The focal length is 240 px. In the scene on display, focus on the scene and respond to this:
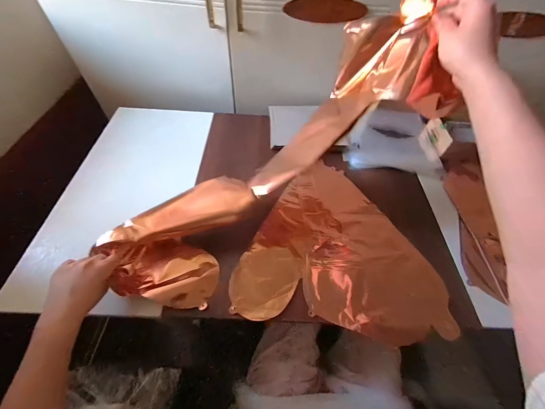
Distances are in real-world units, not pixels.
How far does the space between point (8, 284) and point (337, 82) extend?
27.25 inches

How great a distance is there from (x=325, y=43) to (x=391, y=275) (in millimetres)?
541

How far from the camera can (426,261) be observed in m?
0.504

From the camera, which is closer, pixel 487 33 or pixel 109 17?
pixel 487 33

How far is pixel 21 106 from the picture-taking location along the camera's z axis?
2.564ft

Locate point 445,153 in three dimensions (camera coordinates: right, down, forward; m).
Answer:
(0.464, -0.138, 0.653)

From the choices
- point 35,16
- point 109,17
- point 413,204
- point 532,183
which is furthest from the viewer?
point 35,16

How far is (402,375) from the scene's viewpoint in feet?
1.484

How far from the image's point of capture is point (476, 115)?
11.23 inches

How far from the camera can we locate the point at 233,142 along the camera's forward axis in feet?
2.169

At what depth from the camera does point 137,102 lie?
33.70 inches

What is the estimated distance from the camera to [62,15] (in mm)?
642

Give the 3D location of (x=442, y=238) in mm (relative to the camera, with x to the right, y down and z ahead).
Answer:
(379, 75, 544)

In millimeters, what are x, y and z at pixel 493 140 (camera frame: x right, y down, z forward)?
(242, -70, 266)

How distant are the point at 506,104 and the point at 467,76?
0.056 meters

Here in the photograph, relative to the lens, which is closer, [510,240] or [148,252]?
[510,240]

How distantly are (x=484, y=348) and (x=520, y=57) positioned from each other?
83.0 cm

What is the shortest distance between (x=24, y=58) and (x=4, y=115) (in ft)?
0.631

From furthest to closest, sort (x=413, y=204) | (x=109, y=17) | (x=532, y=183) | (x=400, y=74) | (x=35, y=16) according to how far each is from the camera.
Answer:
(x=35, y=16)
(x=109, y=17)
(x=413, y=204)
(x=400, y=74)
(x=532, y=183)

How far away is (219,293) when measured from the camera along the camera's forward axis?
0.450 meters

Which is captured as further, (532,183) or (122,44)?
(122,44)

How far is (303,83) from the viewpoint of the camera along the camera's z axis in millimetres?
667

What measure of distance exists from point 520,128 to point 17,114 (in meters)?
1.214
